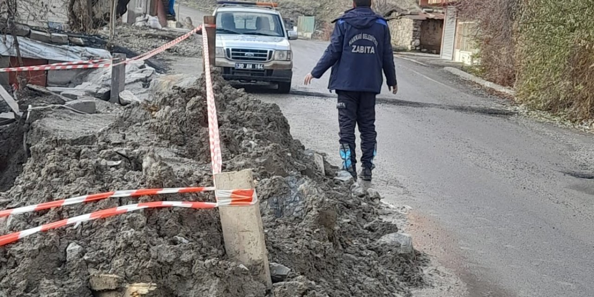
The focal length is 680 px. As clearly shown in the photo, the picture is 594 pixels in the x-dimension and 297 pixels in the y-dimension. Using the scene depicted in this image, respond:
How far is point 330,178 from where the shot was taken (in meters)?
6.99

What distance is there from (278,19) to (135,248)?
13915mm

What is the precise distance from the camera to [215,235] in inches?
151

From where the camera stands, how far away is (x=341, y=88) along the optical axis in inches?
287

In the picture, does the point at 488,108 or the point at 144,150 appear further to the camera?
the point at 488,108

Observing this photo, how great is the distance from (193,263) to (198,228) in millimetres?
441

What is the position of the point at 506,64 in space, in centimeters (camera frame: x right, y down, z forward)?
(647, -258, 2100)

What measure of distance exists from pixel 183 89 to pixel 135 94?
167 inches

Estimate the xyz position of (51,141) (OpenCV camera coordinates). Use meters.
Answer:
(-1.93, -0.06, 5.36)

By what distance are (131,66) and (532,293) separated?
11.7m

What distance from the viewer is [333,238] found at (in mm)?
4836

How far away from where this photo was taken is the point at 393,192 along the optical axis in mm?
7410

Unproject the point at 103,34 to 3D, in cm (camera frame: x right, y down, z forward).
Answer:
(-663, -390, 2333)

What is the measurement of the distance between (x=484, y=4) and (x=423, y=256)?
18576 mm

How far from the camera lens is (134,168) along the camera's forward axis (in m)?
5.02

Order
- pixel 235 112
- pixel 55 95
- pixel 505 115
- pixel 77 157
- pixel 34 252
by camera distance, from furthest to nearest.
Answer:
pixel 505 115 → pixel 55 95 → pixel 235 112 → pixel 77 157 → pixel 34 252

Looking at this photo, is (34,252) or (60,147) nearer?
(34,252)

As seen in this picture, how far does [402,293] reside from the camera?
4.54m

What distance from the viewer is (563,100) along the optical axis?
610 inches

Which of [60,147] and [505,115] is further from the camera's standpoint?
[505,115]

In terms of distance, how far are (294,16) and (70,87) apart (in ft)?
187

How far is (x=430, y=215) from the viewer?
6652 millimetres

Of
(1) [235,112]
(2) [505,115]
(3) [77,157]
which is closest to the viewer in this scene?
(3) [77,157]
